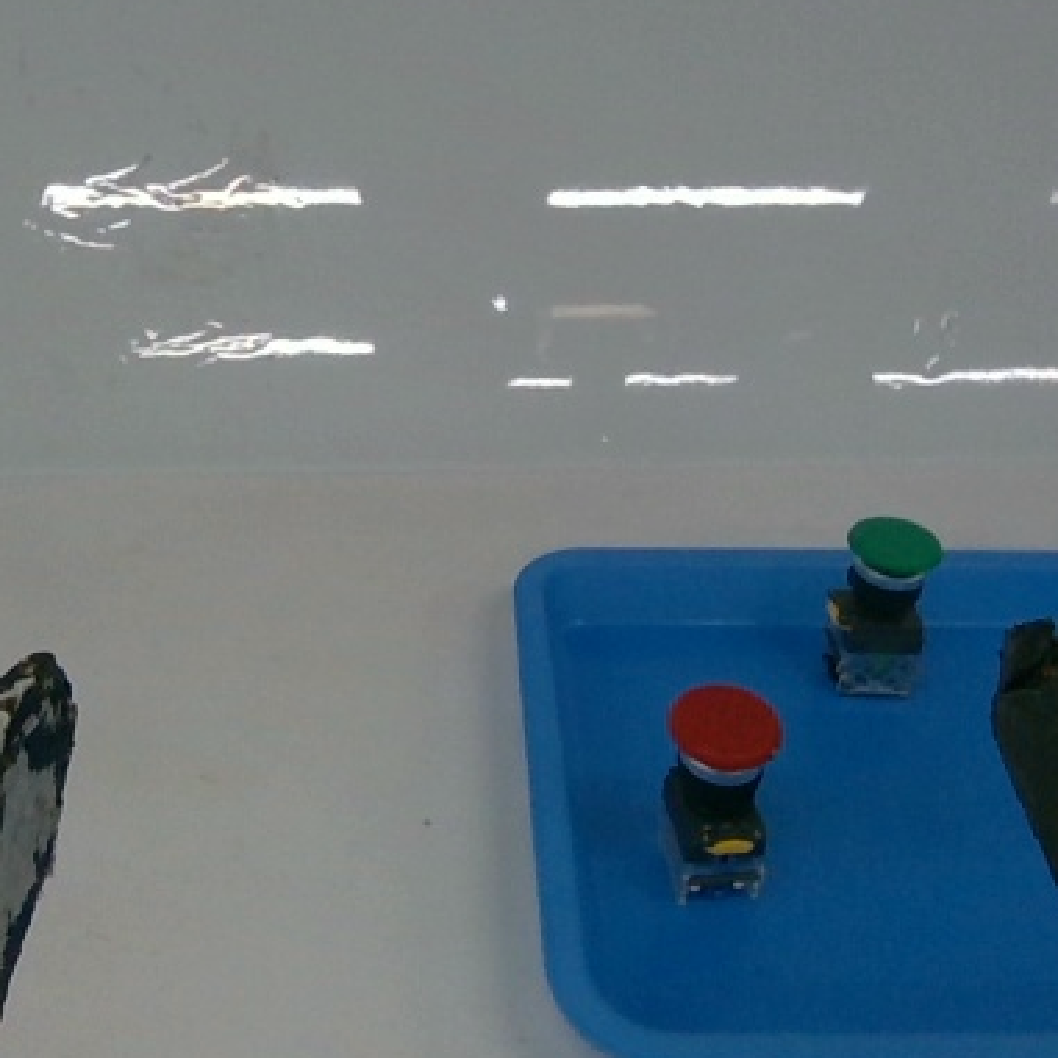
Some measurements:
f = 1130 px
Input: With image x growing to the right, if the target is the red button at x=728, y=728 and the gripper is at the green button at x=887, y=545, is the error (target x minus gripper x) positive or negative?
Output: negative
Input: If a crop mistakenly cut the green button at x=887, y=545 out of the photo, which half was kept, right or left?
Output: left
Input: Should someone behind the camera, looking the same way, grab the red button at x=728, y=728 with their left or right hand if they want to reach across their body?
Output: left
